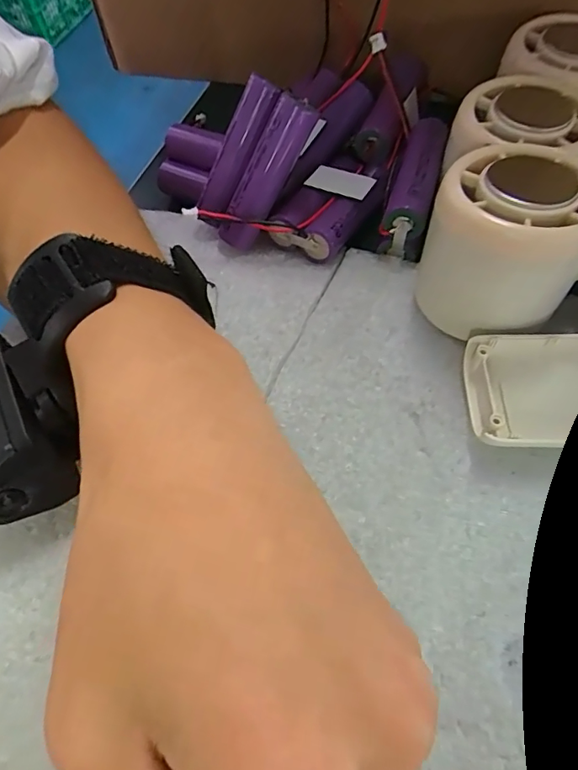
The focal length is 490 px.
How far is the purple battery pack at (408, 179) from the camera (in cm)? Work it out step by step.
Edge pixels: (433, 117), (394, 257)
Real size ≈ 6.8 cm
Size in pixels = √((433 − 394)² + (257 − 117)²) = 145 px
Distance = focal length × real size / size in pixels = 490 × 6.8 / 145 = 23.0 cm
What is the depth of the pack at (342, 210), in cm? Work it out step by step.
Edge pixels: (384, 165), (307, 257)
Real size ≈ 5.8 cm
Size in pixels = √((384 − 307)² + (257 − 165)²) = 120 px
Distance = focal length × real size / size in pixels = 490 × 5.8 / 120 = 23.7 cm
